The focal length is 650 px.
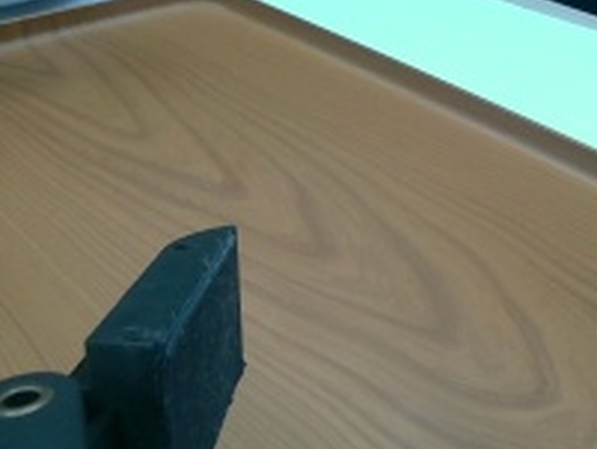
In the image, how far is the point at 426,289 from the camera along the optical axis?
0.230 meters

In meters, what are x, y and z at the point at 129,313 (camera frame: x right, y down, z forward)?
(-0.020, 0.011, 0.080)

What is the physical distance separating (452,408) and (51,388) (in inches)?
5.62

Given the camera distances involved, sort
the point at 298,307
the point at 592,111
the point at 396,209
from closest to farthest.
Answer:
the point at 298,307, the point at 396,209, the point at 592,111

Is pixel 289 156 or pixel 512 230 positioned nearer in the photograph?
pixel 512 230

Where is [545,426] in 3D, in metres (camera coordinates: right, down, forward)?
(0.074, 0.060, 0.186)

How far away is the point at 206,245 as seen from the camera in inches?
3.96

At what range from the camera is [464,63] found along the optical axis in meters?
0.391

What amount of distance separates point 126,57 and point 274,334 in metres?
0.220

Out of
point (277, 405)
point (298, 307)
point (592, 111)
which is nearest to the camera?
point (277, 405)

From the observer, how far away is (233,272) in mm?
103

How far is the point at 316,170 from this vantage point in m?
0.288

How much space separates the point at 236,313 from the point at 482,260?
158 millimetres

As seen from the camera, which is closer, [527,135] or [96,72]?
[527,135]

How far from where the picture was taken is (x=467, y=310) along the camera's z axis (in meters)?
0.222

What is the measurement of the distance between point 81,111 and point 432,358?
0.687ft

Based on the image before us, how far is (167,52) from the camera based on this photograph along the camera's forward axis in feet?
1.244

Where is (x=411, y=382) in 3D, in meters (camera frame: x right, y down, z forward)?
(0.035, 0.049, 0.198)

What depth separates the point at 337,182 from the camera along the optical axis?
11.10 inches

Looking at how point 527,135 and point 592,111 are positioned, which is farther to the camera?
point 592,111

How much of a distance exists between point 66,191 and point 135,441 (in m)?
0.212

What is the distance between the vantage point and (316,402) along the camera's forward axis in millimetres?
192

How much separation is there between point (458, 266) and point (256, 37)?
22.4 centimetres
